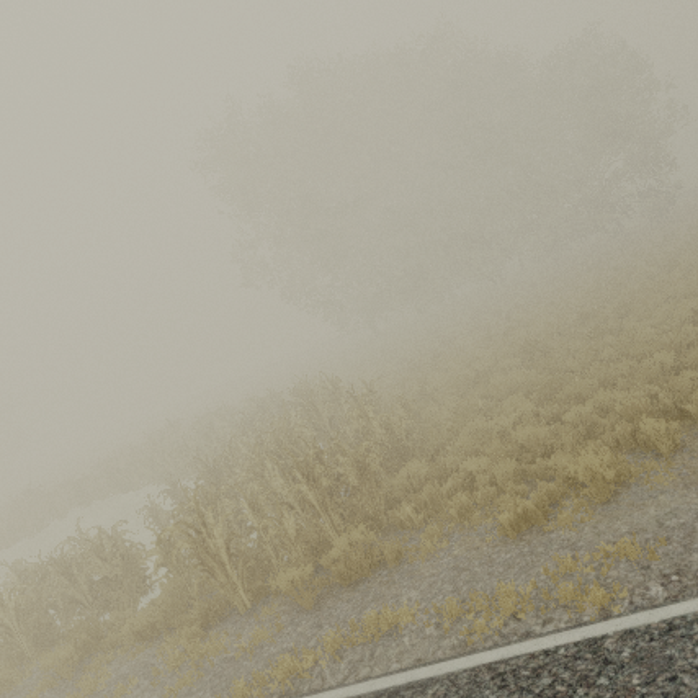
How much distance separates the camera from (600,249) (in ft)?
103

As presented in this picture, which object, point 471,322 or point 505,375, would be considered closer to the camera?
point 505,375

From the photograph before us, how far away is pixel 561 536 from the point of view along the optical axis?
19.2 feet

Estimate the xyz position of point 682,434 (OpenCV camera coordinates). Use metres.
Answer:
(4.82, 1.22, 6.92)

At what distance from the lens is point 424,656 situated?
4998 mm

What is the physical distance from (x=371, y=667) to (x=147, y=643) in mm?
4780

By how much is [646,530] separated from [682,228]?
24.5 meters

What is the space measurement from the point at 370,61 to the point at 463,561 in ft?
113

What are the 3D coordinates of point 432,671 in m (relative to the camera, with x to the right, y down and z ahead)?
(0.78, 3.00, 4.58)

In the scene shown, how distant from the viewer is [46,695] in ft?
27.0

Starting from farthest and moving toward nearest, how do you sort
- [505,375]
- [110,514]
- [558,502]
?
1. [110,514]
2. [505,375]
3. [558,502]

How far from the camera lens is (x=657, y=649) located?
3587mm

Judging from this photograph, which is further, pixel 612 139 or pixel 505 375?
pixel 612 139

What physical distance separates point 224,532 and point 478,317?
18798mm

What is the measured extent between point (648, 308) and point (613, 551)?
10.2 metres

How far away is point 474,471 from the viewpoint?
8448 millimetres

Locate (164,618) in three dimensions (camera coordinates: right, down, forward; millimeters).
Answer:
(-2863, 4267, 8350)

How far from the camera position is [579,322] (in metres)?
15.7

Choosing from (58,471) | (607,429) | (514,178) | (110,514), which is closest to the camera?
(607,429)

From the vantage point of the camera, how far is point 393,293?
34.6 metres

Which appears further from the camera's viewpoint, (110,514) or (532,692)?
(110,514)

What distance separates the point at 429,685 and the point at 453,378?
1063 centimetres
